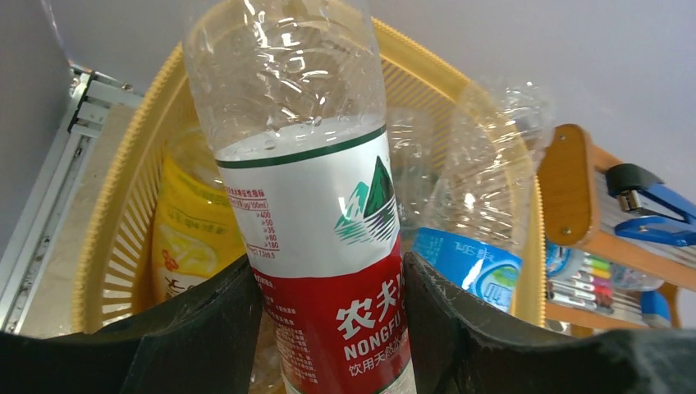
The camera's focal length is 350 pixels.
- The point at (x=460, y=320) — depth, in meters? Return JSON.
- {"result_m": 0.076}
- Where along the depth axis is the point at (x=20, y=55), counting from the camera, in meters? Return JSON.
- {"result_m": 0.308}
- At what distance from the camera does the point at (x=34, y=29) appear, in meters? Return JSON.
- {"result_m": 0.319}
